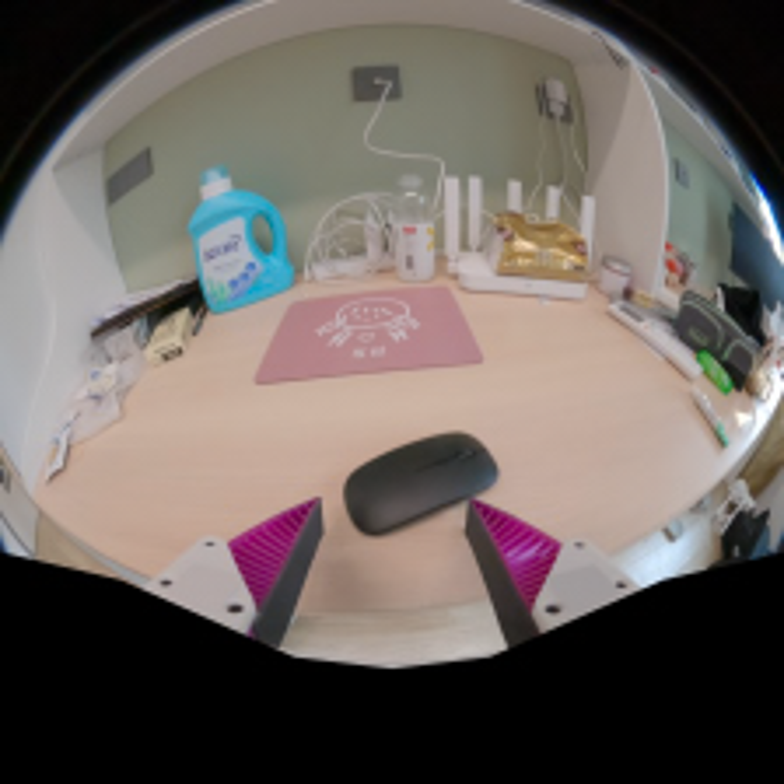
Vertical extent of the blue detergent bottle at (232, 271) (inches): 9.9
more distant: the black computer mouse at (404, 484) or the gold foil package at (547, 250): gold foil package
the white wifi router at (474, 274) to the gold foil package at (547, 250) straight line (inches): 5.0
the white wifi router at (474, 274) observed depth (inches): 17.0
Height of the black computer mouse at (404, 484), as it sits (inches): 0.9
